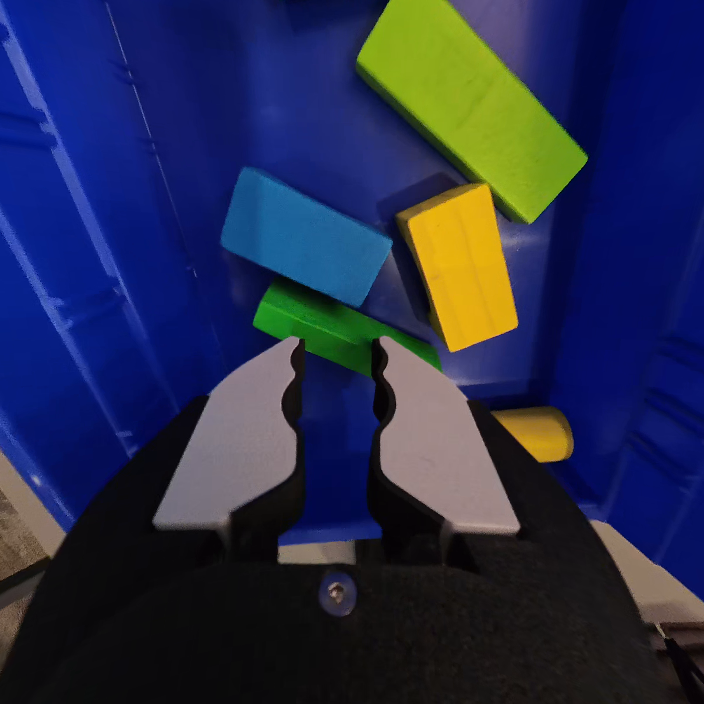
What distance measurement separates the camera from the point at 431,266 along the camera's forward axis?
13.2 cm

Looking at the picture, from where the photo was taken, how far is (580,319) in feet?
0.543

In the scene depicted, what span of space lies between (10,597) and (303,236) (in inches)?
52.56

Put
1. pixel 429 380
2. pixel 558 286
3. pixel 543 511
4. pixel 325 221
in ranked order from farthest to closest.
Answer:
pixel 558 286 → pixel 325 221 → pixel 429 380 → pixel 543 511

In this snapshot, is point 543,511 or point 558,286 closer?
point 543,511

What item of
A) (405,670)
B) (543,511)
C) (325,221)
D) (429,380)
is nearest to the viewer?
(405,670)

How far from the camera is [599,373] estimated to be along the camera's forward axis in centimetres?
15.9

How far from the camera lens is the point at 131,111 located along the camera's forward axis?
5.00 inches

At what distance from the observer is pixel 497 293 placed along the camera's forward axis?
0.453ft

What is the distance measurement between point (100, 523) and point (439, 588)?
61 millimetres

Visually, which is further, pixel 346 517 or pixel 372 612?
pixel 346 517

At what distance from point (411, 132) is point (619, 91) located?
7.7cm

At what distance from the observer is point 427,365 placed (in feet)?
0.359

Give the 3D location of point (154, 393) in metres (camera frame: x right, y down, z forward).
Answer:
(-0.076, 0.016, 0.125)

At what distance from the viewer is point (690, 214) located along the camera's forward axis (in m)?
0.115

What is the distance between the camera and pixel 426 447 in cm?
7.9

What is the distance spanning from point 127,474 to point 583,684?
8.3cm

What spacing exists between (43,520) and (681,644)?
64.2 centimetres

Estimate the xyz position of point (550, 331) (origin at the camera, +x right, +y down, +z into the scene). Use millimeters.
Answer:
(105, -10, 180)

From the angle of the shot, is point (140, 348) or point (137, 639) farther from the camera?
point (140, 348)

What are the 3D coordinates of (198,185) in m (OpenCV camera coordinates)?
(-0.067, -0.072, 0.145)

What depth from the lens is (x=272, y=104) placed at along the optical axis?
134 mm

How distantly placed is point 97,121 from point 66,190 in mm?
31
